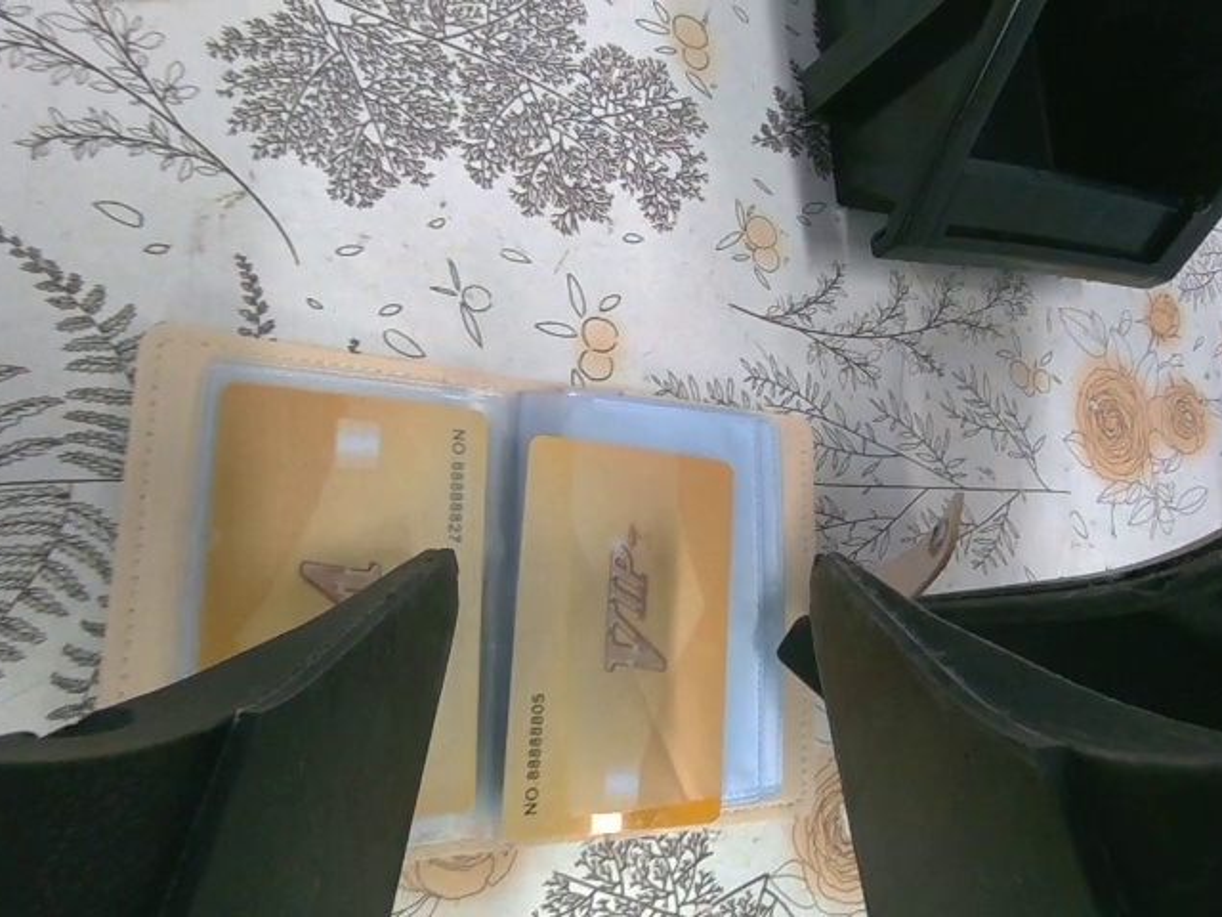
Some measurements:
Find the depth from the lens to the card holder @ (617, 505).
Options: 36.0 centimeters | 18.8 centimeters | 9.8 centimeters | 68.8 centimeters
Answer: 18.8 centimeters
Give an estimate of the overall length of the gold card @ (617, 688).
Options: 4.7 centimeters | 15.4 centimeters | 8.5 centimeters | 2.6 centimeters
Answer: 8.5 centimeters
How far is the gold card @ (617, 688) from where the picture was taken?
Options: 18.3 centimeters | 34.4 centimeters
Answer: 18.3 centimeters
